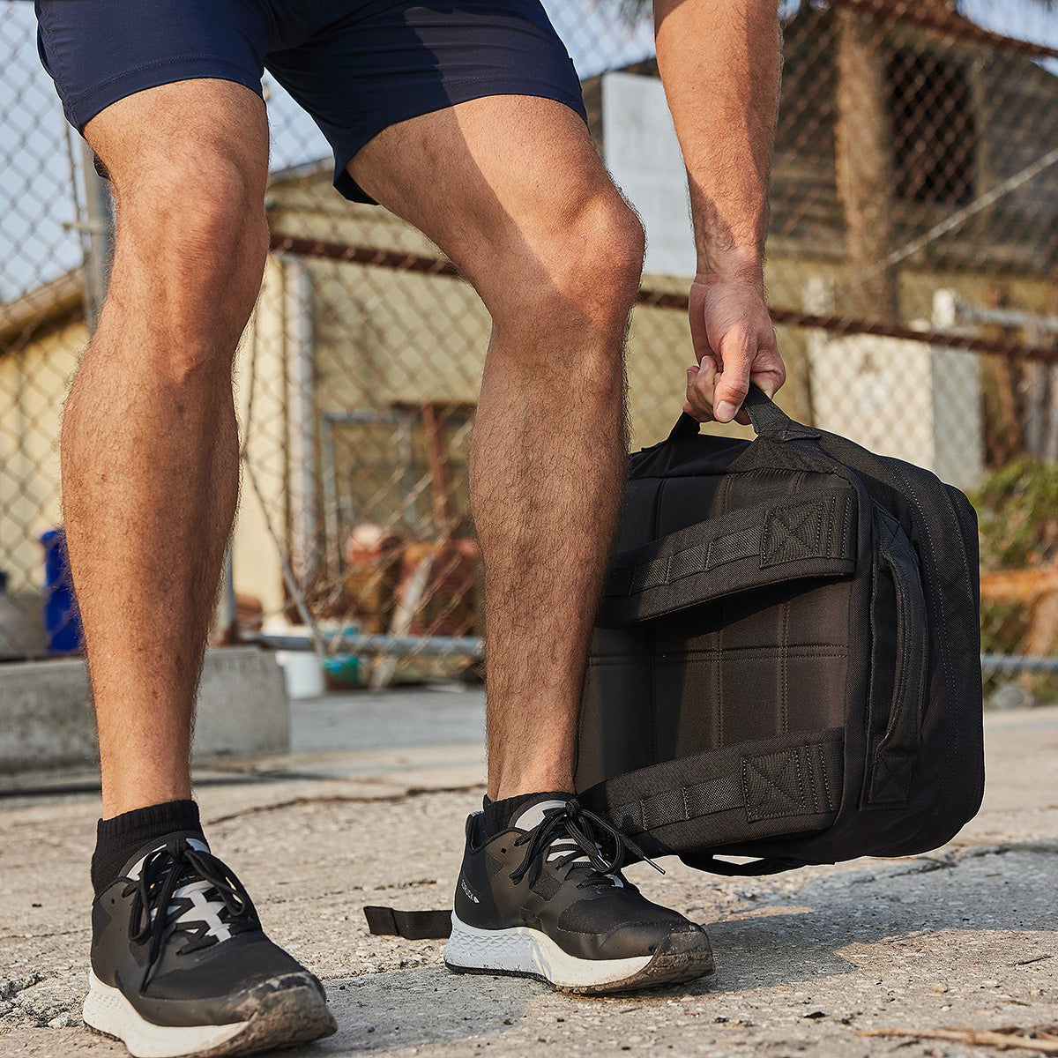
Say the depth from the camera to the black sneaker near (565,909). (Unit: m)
I'd estimate 1.530m.

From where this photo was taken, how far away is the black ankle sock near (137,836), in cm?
The camera is 146.6cm from the black ankle sock near (137,836).

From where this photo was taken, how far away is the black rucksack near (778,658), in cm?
Maybe 158.0cm.

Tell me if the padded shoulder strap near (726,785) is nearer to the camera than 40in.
no

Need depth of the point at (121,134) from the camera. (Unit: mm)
About 1515mm from the camera.

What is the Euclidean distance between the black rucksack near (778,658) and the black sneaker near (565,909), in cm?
Roughly 26.3cm.

